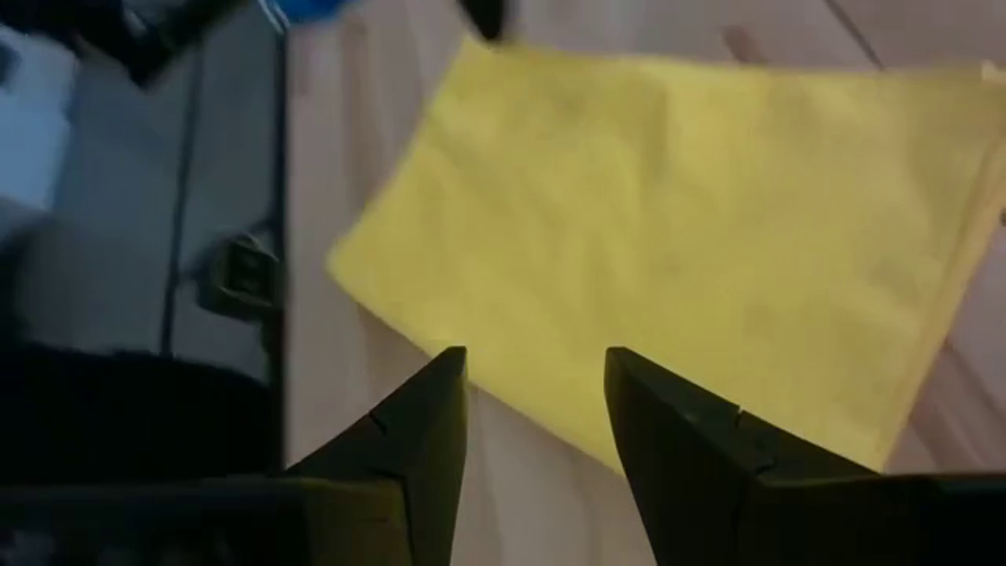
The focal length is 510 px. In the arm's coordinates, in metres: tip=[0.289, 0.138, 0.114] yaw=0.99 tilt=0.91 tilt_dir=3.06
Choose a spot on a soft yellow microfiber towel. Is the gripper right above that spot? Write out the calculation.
Soft yellow microfiber towel: at (725, 219)
Where the gripper would land: (691, 431)
Gap right in the image ≈ 0.028 m
Gap up in the image ≈ 0.090 m
Image right, in the arm's axes = (cos(yaw), sin(yaw)) = (cos(0.99), sin(0.99)) = (0.549, 0.836)
Image up, in the arm's axes = (-sin(yaw), cos(yaw)) = (-0.836, 0.549)
Move = gap right × image right + gap up × image up = 0.028 × (0.549, 0.836) + 0.090 × (-0.836, 0.549) = (-0.060, 0.073) m
Target = tip + move = (0.289, 0.138) + (-0.060, 0.073) = (0.229, 0.211) m
Length of the move = √((-0.060)² + 0.073²) = 0.094 m
Lined up (within 0.02 m)? 0.094 ≥ 0.02, so no
